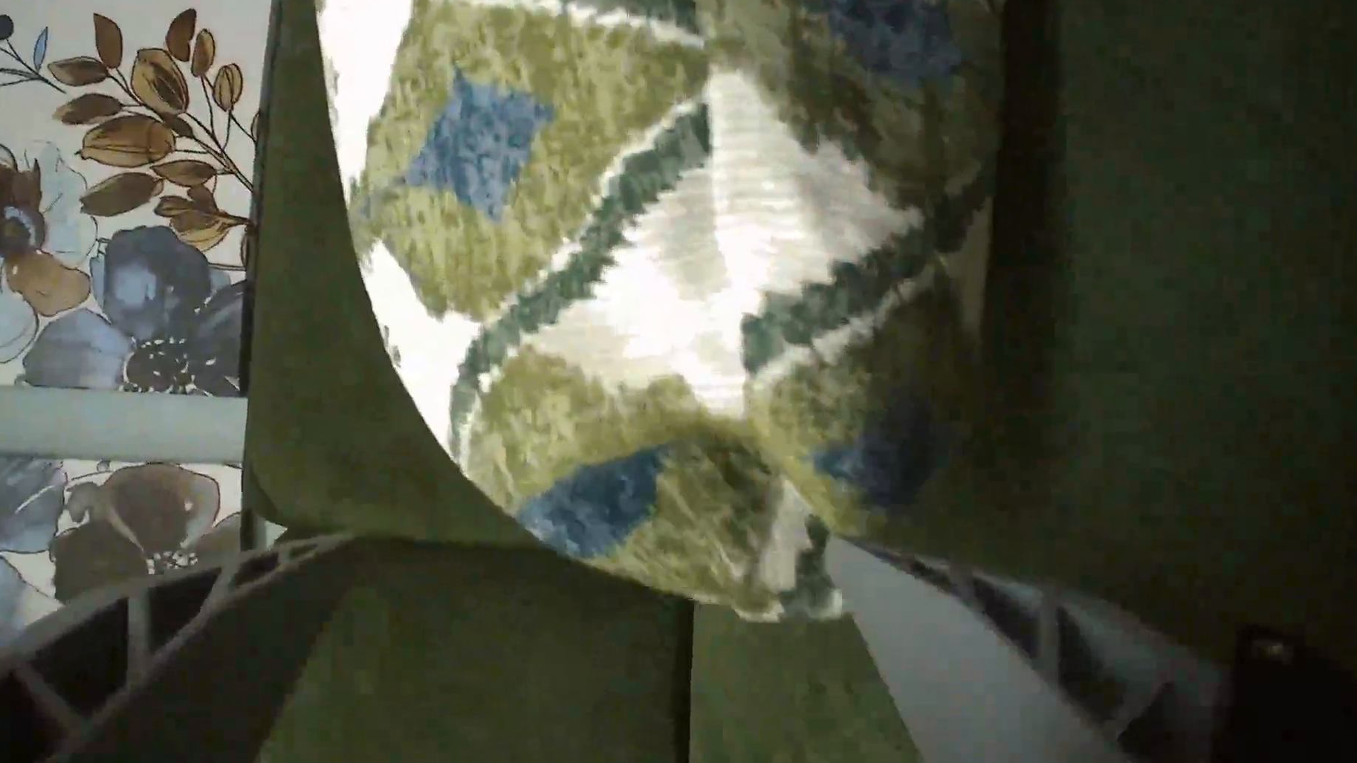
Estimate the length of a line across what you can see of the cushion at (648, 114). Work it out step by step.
True span ~ 16.0 cm
Edges: (332, 114), (996, 114)
Span in pixels = 996 - 332 = 664 px
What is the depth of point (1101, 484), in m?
0.166
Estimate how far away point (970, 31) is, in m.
0.143
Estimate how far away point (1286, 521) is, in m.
0.119
